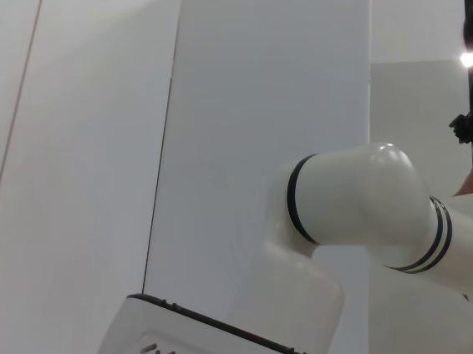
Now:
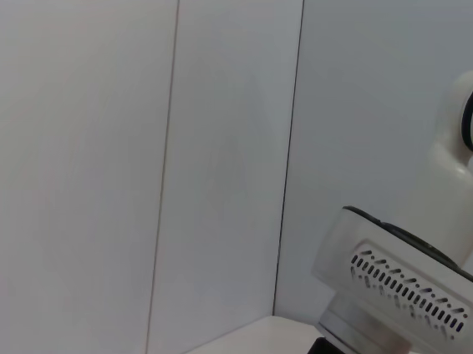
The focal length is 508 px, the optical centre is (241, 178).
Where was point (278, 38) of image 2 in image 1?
[136, 181]
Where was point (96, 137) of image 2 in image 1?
out of view
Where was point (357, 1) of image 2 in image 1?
[217, 151]
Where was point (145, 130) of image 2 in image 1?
out of view
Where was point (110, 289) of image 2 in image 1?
out of view
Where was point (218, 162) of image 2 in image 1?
[52, 319]
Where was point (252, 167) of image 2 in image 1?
[98, 326]
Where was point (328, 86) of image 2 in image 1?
[188, 233]
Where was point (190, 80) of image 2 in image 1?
[24, 217]
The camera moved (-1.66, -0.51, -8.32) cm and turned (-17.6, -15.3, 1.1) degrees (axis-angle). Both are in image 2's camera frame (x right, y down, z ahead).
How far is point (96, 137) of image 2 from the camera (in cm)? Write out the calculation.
In image 1: out of view, so can't triangulate
Depth by eye ≈ 57.4 cm
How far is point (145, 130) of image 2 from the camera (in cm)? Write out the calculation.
In image 1: out of view, so can't triangulate
Depth by eye ≈ 64.1 cm
